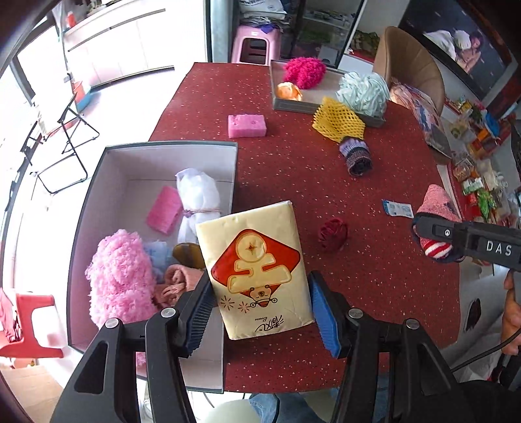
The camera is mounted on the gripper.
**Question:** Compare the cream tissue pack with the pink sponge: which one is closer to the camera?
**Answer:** The cream tissue pack is the nearer one.

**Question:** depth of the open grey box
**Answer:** The depth is 22.0cm.

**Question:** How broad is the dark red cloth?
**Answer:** 4.2cm or so.

